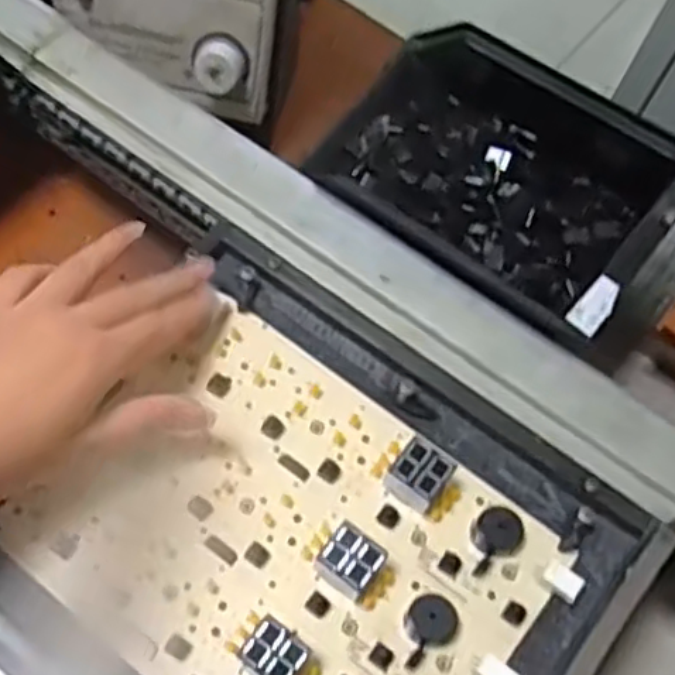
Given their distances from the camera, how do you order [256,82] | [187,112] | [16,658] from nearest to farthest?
[16,658], [187,112], [256,82]

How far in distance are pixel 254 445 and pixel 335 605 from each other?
0.08m

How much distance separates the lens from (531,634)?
37.9cm

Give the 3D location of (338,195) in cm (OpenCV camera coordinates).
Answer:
(-0.1, -7.5, 47.3)

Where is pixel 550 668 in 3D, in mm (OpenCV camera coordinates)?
(91, 143, 367)

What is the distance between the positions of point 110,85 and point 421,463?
278mm

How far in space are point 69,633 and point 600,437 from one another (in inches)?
10.06

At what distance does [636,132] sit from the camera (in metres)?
0.48

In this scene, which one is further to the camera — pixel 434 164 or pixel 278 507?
pixel 434 164

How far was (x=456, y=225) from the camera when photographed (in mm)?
502

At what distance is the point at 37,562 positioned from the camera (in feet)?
1.19

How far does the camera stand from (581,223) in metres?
0.52

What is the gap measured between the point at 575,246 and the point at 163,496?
27.7cm

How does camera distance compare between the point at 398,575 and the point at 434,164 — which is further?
the point at 434,164

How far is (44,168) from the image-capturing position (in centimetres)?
57.8

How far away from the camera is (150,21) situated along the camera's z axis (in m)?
0.54

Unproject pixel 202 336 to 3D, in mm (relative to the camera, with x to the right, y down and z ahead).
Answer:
(-69, 0, 434)

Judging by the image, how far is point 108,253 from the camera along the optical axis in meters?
0.40

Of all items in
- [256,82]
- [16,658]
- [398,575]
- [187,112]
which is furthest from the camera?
[256,82]

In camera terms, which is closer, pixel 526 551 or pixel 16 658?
pixel 16 658

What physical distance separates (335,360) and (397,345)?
3.2 cm

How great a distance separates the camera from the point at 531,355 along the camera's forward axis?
43.1cm
